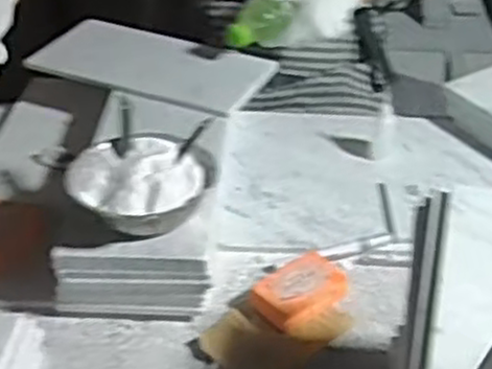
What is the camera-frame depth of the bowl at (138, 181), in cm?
85.2
